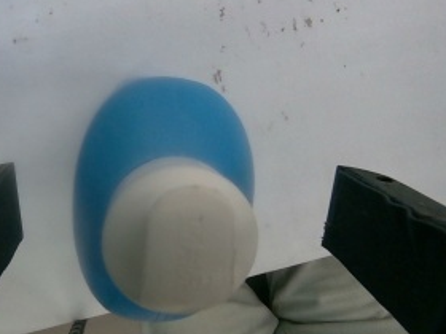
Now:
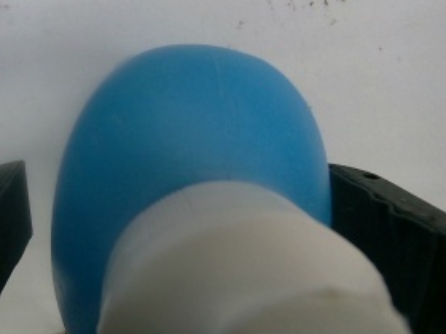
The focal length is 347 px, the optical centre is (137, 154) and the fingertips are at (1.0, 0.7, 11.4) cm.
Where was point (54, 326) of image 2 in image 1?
[64, 317]
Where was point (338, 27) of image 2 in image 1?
[307, 49]
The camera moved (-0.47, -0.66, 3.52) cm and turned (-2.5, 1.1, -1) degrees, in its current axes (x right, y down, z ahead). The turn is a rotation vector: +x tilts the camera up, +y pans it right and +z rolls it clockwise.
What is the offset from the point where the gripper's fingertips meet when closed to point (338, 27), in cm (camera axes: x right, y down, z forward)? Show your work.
Match in image 1: (307, 49)
Lens distortion: small
Without the rotation = (307, 49) rotated by (2.5, -1.1, 1) degrees = (303, 36)
Disparity in x = 303 - 338 = -35 px
Pixels from centre = 303 - 137 = 166 px
Depth = (focal length * move right - pixels from centre * move ahead) / disparity = (347 * (-0.47) - 166 * 3.52) / (-35) = (-163.09 - 584.32) / (-35) = -747.41 / (-35) = 21.4 cm
Right of the camera ≈ 12.6 cm
Down from the camera ≈ -7.9 cm
From the fingertips = (right, down, depth) - fingertips = (12.6, -7.9, 21.4) - (1.0, 0.7, 11.4) = (11.6, -8.6, 10.0) cm
Is that point where the fingertips would close? no
